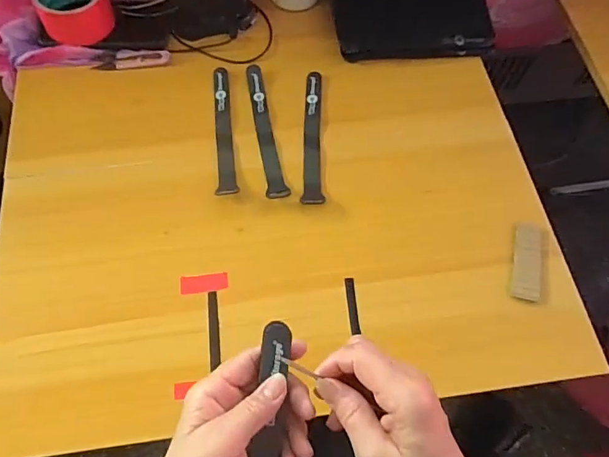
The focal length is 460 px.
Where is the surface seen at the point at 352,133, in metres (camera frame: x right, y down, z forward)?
(0.056, -0.113, 0.557)

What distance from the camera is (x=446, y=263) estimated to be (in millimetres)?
494

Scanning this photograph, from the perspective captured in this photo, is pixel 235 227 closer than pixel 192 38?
Yes

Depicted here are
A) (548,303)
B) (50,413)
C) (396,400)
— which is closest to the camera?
(396,400)

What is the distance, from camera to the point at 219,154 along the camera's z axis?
540 millimetres

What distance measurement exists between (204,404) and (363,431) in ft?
0.338

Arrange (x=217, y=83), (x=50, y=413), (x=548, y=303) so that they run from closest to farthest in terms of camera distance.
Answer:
(x=50, y=413) < (x=548, y=303) < (x=217, y=83)

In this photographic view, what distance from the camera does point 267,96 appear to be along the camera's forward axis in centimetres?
57.6

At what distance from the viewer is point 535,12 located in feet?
2.670

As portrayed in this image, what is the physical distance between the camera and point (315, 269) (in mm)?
482

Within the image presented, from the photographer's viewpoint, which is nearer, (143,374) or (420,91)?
(143,374)

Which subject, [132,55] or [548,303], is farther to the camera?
[132,55]

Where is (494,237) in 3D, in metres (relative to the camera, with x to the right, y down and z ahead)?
(0.200, 0.010, 0.502)

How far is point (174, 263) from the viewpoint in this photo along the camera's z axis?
0.480m

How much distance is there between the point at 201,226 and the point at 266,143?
0.130 m

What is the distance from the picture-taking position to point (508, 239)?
506 mm

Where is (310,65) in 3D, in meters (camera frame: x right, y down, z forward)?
(0.007, -0.210, 0.600)

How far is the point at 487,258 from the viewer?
0.497 metres

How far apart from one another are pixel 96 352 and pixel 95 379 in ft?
0.081

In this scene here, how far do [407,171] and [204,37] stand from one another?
1.073ft

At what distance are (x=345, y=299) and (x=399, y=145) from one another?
0.196m

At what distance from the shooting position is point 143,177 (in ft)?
1.697

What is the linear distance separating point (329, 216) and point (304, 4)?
314 mm
